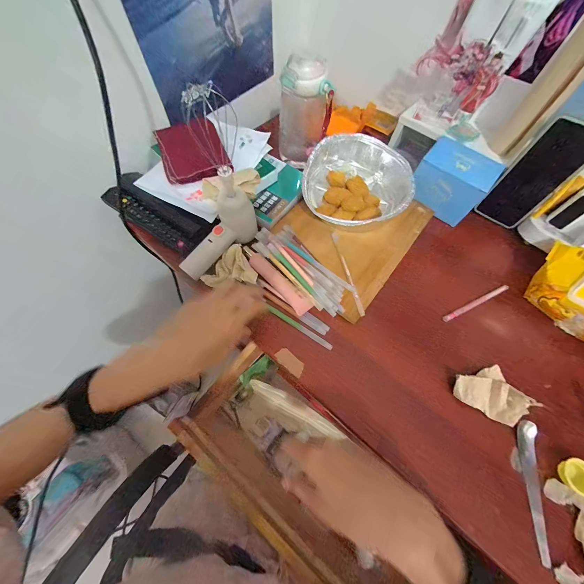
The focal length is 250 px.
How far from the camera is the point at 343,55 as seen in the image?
51.7 cm

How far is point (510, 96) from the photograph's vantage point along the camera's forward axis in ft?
1.521

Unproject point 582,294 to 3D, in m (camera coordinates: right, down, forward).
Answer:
(0.462, 0.004, 0.400)

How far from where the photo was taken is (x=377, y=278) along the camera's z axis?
40.8cm

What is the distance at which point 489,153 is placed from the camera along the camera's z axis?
44.9 cm

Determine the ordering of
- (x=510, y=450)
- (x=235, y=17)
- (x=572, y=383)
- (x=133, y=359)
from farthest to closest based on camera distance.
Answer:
(x=235, y=17) > (x=572, y=383) > (x=510, y=450) > (x=133, y=359)

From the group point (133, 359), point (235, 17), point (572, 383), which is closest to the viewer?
point (133, 359)

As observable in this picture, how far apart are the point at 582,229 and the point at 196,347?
651mm

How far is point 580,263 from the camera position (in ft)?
1.306

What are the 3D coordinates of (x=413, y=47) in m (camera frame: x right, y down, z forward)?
(0.246, -0.493, 0.509)

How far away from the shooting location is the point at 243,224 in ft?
1.289

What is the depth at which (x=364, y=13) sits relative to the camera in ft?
1.553

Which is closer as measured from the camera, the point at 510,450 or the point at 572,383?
the point at 510,450

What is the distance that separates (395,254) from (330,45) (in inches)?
17.64

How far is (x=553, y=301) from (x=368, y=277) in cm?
28.0

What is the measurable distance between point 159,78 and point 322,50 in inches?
13.07

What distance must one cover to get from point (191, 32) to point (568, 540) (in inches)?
33.12

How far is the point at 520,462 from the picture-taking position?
320 mm

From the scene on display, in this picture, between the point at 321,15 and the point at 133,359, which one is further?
the point at 321,15

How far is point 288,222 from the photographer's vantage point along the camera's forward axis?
1.474 feet

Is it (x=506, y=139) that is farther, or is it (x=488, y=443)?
(x=506, y=139)

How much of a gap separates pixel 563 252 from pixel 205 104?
2.209 ft

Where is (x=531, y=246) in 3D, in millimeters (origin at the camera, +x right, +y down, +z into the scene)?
(437, -83, 458)
